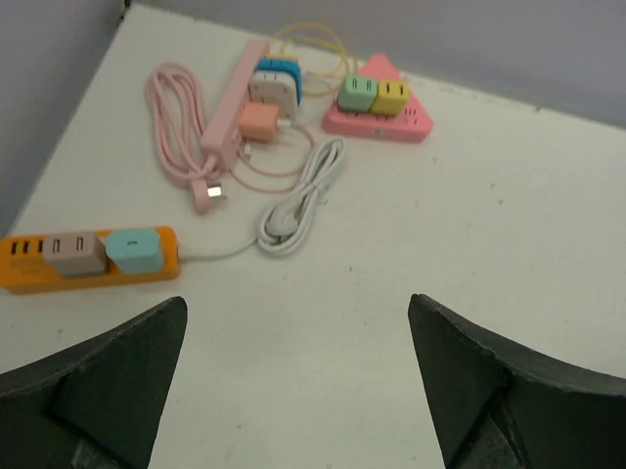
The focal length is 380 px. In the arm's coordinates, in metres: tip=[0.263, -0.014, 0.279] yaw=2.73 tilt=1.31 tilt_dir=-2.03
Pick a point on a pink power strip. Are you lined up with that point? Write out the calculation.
Pink power strip: pixel (220, 141)
Spot straight below the gripper: (258, 379)
Offset right in the image ~ -0.062 m
Offset up in the image ~ 0.240 m
Image right, in the arm's axes = (cos(yaw), sin(yaw)) = (cos(2.73), sin(2.73)) = (-0.916, 0.400)
Image up, in the arm's axes = (-sin(yaw), cos(yaw)) = (-0.400, -0.916)
Move = offset right * image right + offset up * image up = -0.062 * (-0.916, 0.400) + 0.240 * (-0.400, -0.916) = (-0.039, -0.245) m
New position = tip + move = (0.263, -0.014) + (-0.039, -0.245) = (0.224, -0.259) m
Distance to move = sqrt((-0.039)**2 + (-0.245)**2) = 0.248 m
Lined up (within 0.02 m)? 0.248 >= 0.02, so no
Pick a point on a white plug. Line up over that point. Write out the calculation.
White plug: pixel (270, 87)
Spot straight below the gripper: (258, 379)
Offset right in the image ~ -0.014 m (measured parallel to the ground, though from here the point appears right of the landing spot)
Offset up in the image ~ 0.324 m
Image right, in the arm's axes = (cos(yaw), sin(yaw)) = (cos(2.73), sin(2.73)) = (-0.916, 0.400)
Image up, in the arm's axes = (-sin(yaw), cos(yaw)) = (-0.400, -0.916)
Move = offset right * image right + offset up * image up = -0.014 * (-0.916, 0.400) + 0.324 * (-0.400, -0.916) = (-0.117, -0.302) m
New position = tip + move = (0.263, -0.014) + (-0.117, -0.302) = (0.146, -0.316) m
Distance to move = sqrt((-0.117)**2 + (-0.302)**2) = 0.324 m
Lined up before moving (within 0.02 m)? 0.324 >= 0.02, so no
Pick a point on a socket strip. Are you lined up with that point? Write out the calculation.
Socket strip: pixel (26, 274)
Spot straight below the gripper: (258, 379)
Offset right in the image ~ -0.217 m
Offset up in the image ~ 0.081 m
Image right, in the arm's axes = (cos(yaw), sin(yaw)) = (cos(2.73), sin(2.73)) = (-0.916, 0.400)
Image up, in the arm's axes = (-sin(yaw), cos(yaw)) = (-0.400, -0.916)
Move = offset right * image right + offset up * image up = -0.217 * (-0.916, 0.400) + 0.081 * (-0.400, -0.916) = (0.166, -0.161) m
New position = tip + move = (0.263, -0.014) + (0.166, -0.161) = (0.429, -0.175) m
Distance to move = sqrt(0.166**2 + (-0.161)**2) = 0.231 m
Lined up (within 0.02 m)? 0.231 >= 0.02, so no
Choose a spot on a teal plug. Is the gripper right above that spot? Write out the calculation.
Teal plug: pixel (359, 90)
Spot straight below the gripper: (258, 379)
Offset right in the image ~ 0.092 m
Offset up in the image ~ 0.324 m
Image right, in the arm's axes = (cos(yaw), sin(yaw)) = (cos(2.73), sin(2.73)) = (-0.916, 0.400)
Image up, in the arm's axes = (-sin(yaw), cos(yaw)) = (-0.400, -0.916)
Move = offset right * image right + offset up * image up = 0.092 * (-0.916, 0.400) + 0.324 * (-0.400, -0.916) = (-0.214, -0.260) m
New position = tip + move = (0.263, -0.014) + (-0.214, -0.260) = (0.049, -0.274) m
Distance to move = sqrt((-0.214)**2 + (-0.260)**2) = 0.337 m
Lined up (within 0.02 m)? 0.337 >= 0.02, so no
